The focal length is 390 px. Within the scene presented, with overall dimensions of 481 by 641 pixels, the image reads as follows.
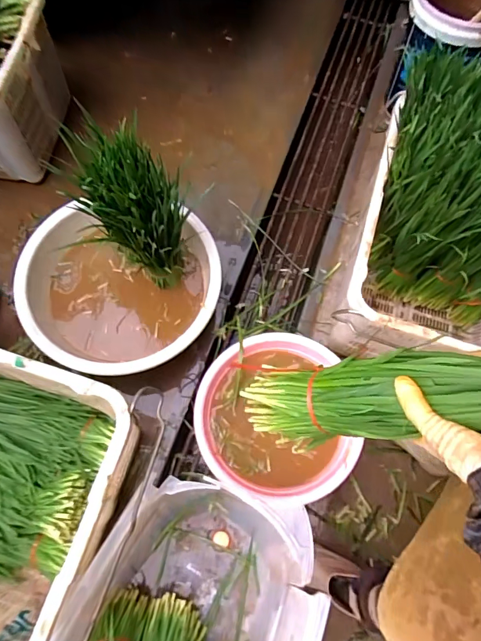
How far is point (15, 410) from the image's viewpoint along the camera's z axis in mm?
884

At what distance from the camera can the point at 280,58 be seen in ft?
4.74

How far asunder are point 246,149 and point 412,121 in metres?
0.66

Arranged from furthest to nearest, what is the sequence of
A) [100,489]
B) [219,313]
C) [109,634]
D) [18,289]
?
[219,313] → [18,289] → [109,634] → [100,489]

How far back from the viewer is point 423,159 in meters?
0.83

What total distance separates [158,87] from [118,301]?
878 millimetres

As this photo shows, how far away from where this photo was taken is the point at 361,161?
1383mm

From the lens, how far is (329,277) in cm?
120.6

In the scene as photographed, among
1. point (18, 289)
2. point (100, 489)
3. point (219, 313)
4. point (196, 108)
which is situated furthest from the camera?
point (196, 108)

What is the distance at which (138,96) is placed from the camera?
137.0 centimetres

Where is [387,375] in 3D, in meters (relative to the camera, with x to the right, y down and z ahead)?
(0.163, 0.061, 0.428)

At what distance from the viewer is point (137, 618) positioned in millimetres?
817

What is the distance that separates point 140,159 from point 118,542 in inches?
30.17

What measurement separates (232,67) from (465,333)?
123.0cm

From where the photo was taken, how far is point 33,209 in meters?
1.18

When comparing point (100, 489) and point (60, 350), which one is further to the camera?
point (60, 350)

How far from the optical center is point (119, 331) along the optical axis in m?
1.02

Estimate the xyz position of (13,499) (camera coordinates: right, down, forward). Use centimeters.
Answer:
(-48.6, 38.2, 82.8)

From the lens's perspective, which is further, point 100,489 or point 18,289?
point 18,289

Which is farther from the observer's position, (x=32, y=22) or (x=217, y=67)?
(x=217, y=67)

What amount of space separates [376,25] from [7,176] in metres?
1.59

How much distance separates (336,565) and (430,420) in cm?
61.8

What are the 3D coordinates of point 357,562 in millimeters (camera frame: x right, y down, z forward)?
(277, 572, 915)
